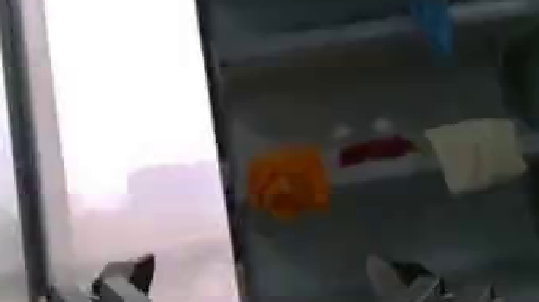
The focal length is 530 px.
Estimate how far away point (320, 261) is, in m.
1.54
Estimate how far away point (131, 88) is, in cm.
180.7
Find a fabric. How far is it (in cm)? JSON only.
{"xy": [477, 151], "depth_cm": 120.4}
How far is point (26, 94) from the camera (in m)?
1.84
